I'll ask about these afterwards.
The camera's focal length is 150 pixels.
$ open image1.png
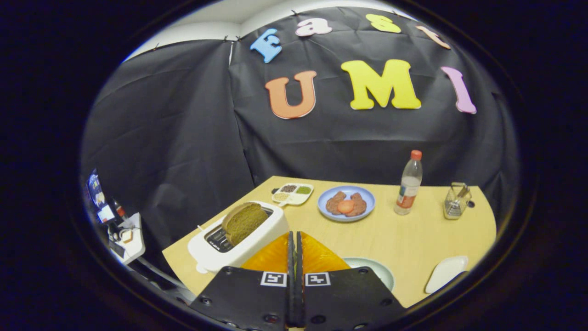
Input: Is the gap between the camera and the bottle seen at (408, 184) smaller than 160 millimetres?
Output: no
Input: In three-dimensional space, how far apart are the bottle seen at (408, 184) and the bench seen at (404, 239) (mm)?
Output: approximately 186 millimetres
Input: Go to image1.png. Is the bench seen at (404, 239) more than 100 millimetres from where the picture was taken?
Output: yes
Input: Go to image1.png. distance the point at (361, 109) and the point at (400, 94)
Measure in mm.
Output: approximately 233 millimetres
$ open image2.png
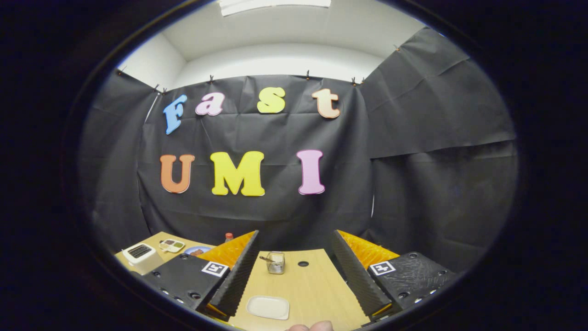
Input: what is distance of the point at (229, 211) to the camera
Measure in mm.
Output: approximately 831 millimetres
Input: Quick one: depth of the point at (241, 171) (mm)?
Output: approximately 874 millimetres
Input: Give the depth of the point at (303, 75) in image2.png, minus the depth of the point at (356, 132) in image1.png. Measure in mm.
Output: 284 millimetres
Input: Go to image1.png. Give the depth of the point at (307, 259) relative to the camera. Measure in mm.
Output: approximately 91 millimetres
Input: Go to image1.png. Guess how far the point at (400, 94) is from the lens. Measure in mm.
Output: approximately 480 millimetres
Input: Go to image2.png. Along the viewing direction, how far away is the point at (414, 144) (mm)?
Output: approximately 543 millimetres
